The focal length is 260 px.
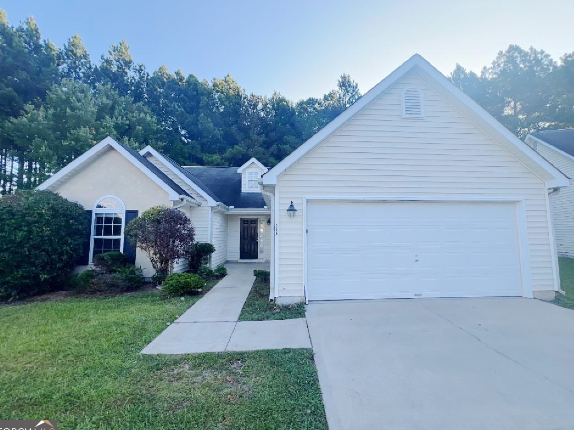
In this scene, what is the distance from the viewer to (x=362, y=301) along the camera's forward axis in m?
6.47

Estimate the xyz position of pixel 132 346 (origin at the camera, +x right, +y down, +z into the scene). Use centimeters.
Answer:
(-243, 207, 424)

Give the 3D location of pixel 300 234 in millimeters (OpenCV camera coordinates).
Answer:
(346, 483, 6385)

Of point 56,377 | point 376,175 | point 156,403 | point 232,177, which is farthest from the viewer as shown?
point 232,177

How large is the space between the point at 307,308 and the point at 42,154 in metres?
20.9

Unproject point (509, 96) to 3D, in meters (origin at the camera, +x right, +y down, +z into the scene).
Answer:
(25.29, -13.51, 28.86)

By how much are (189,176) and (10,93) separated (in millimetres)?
16103

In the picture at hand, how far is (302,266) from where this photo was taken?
20.9 ft

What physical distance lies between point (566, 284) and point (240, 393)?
10.6m

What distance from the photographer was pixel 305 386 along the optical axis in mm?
2999

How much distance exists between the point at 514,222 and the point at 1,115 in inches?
1140

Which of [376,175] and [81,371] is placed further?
[376,175]

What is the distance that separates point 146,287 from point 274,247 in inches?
188

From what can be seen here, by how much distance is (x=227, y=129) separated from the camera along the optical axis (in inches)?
1157

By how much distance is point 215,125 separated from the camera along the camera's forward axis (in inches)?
1153

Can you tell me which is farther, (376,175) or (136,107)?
(136,107)

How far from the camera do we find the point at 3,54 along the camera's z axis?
727 inches

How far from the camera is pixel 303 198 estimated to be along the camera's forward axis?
21.3ft

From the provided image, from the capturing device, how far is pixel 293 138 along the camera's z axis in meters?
27.5

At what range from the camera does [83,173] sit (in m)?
9.19

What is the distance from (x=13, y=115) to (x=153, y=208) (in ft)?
65.3

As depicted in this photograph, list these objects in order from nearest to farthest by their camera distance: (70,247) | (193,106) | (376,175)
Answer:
(376,175)
(70,247)
(193,106)

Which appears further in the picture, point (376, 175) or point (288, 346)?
point (376, 175)
